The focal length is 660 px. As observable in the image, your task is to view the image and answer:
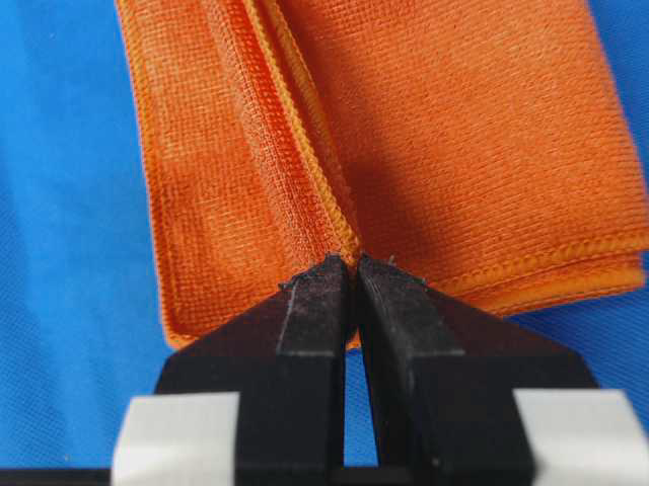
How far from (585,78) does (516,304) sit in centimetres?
6.6

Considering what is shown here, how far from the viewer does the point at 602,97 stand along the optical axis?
0.594 ft

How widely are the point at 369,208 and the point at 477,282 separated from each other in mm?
36

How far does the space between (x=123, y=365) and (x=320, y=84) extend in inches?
4.03

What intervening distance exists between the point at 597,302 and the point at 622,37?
0.260 feet

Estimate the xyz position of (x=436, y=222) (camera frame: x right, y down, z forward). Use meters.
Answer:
(0.032, -0.008, 0.183)

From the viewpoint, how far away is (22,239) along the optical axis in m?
0.211

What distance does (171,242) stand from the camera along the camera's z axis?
0.191 meters

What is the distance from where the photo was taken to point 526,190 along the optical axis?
181mm

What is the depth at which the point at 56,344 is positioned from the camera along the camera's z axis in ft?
0.671

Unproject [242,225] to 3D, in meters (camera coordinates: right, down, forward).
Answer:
(-0.022, -0.008, 0.189)

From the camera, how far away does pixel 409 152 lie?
0.615ft

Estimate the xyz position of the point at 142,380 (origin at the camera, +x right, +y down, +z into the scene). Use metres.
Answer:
(-0.053, 0.038, 0.196)

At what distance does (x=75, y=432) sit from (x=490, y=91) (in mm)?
159

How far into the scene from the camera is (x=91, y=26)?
216 millimetres

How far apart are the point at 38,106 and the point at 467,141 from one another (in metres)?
0.139

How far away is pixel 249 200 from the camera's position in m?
0.189

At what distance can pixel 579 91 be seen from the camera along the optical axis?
0.599 ft
